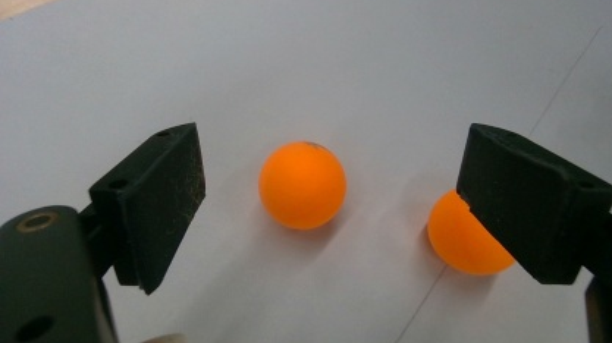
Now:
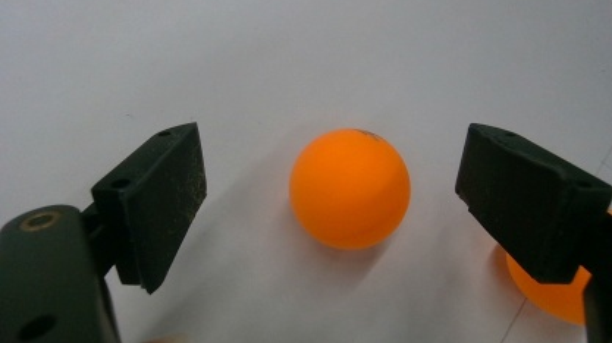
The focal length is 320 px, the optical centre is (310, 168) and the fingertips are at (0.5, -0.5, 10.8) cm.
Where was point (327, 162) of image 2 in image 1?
[283, 167]
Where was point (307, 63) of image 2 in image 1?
[278, 91]
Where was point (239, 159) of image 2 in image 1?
[224, 169]
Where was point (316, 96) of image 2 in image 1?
[284, 117]
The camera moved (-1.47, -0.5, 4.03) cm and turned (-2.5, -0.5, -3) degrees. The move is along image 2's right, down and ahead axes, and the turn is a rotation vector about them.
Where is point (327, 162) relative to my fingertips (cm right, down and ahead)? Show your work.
Match in image 1: (283, 167)
Lens distortion: small
Corrected for the turn = (283, 167) rotated by (2.5, 0.5, 3) degrees = (286, 152)
Disparity in x = 286 - 327 = -41 px
Pixels from centre = 286 - 310 = -24 px
Depth = (focal length * move right - pixels from centre * move ahead) / disparity = (320 * (-1.47) - (-24) * 4.03) / (-41) = (-470.4 - (-96.72)) / (-41) = -373.68 / (-41) = 9.1 cm
Right of the camera = (x - centre x) * depth / focal length = (327 - 310) * 9.1 / 320 = 0.5 cm
Down from the camera = (y - centre y) * depth / focal length = (162 - 168) * 9.1 / 320 = -0.2 cm
From the fingertips = (right, down, depth) - fingertips = (0.5, -0.2, 9.1) - (0.5, -0.5, 10.8) = (0.0, 0.3, -1.7) cm
If I closed now, would that point be between the fingertips? yes
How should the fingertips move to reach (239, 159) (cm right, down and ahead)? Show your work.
Match in image 1: (224, 169)
Lens distortion: small, but the point shifts too little to triangulate reliably
Depth by eye ≈ 12.7 cm
Right of the camera = (x - centre x) * depth / focal length = (239 - 310) * 12.7 / 320 = -2.8 cm
Down from the camera = (y - centre y) * depth / focal length = (159 - 168) * 12.7 / 320 = -0.4 cm
From the fingertips = (right, down, depth) - fingertips = (-2.8, -0.4, 12.7) - (0.5, -0.5, 10.8) = (-3.3, 0.1, 1.9) cm
If I closed now, would that point be between the fingertips? no
